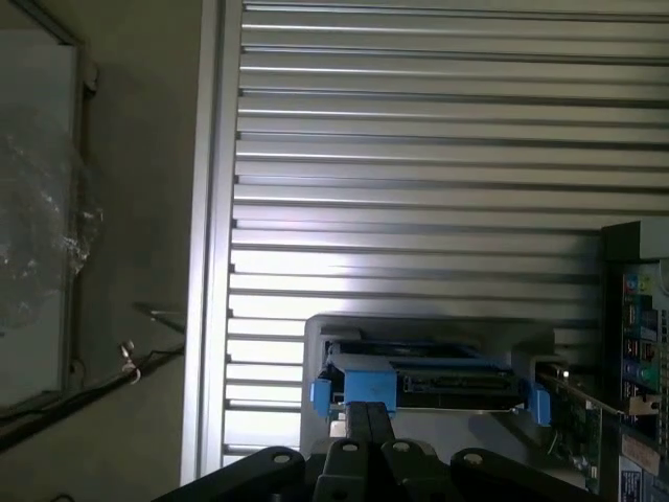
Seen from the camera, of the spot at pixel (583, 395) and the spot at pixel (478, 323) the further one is the spot at pixel (478, 323).
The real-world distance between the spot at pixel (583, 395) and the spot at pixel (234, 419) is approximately 0.27 meters.
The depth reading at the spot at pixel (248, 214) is 0.37 meters.
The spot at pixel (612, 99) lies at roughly 0.36 meters from the camera.
